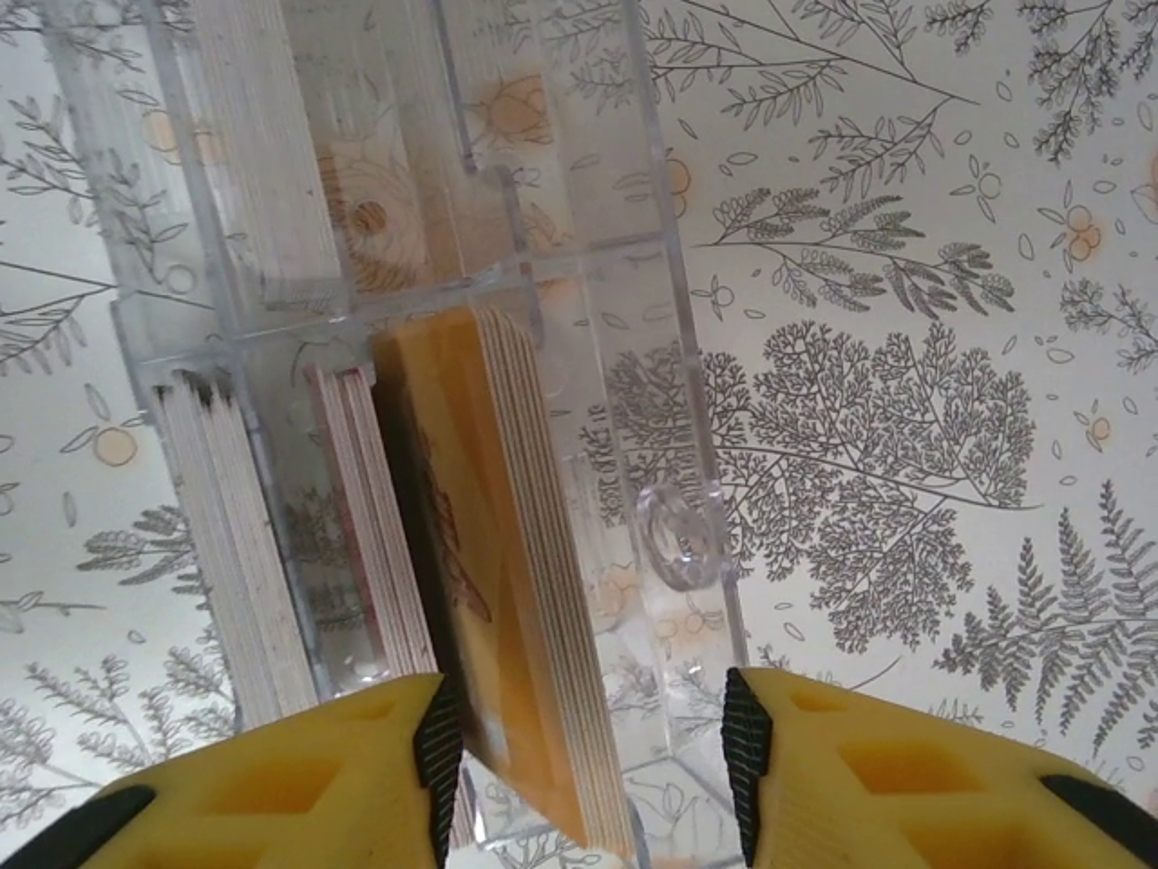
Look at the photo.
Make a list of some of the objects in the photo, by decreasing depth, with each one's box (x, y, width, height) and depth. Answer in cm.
- clear plastic organizer: [42, 0, 703, 865], 17.6 cm
- white card stack: [157, 373, 160, 355], 12.7 cm

